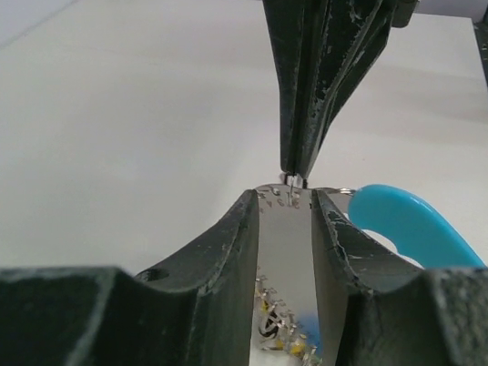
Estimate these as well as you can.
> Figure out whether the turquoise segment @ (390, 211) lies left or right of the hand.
Right
